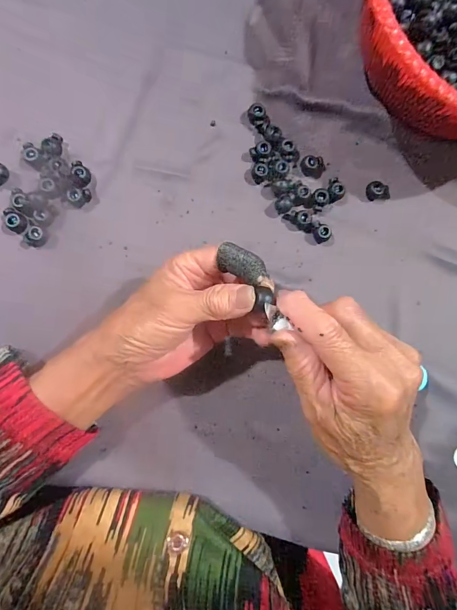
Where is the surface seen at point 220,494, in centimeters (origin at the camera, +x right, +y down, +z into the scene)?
(-0.7, 16.6, 29.4)

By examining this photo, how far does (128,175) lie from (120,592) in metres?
0.307

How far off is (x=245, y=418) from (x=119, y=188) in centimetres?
23.1

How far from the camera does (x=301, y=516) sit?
293 mm

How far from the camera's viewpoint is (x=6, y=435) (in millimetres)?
224

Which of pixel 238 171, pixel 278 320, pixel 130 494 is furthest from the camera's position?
pixel 238 171

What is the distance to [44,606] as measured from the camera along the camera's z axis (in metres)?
0.187

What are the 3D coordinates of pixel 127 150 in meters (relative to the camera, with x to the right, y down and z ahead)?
(-0.088, -0.135, 0.297)

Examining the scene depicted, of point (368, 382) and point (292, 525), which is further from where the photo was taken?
point (292, 525)

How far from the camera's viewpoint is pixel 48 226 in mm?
285

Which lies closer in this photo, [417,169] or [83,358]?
[83,358]

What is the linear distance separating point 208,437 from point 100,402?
3.99 inches

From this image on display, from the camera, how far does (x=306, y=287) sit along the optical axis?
30.2 cm

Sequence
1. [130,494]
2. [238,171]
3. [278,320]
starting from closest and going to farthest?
[278,320] → [130,494] → [238,171]

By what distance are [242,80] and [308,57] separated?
67 mm

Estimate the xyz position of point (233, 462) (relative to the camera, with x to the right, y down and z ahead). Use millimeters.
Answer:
(5, 139, 296)

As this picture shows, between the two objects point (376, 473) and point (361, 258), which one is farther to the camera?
point (361, 258)

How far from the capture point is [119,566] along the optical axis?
23.2 centimetres

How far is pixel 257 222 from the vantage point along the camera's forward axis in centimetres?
30.5

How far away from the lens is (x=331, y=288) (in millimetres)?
305

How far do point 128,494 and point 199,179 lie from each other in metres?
0.274

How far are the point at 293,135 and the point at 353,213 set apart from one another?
90mm

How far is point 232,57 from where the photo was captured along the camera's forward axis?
0.306 metres
